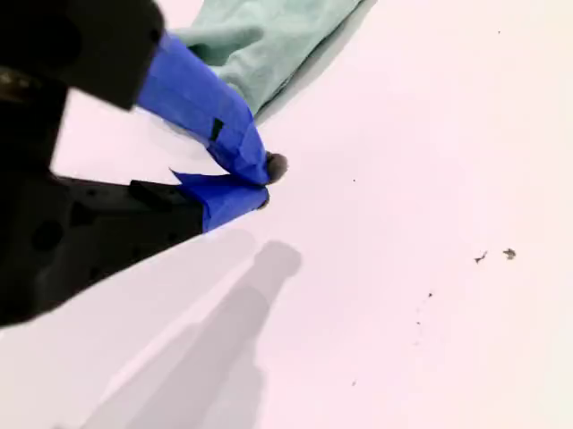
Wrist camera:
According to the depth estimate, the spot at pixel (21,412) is 15.6 centimetres from the camera.
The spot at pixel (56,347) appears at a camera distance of 17.4 centimetres.
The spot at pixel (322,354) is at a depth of 12.3 centimetres.
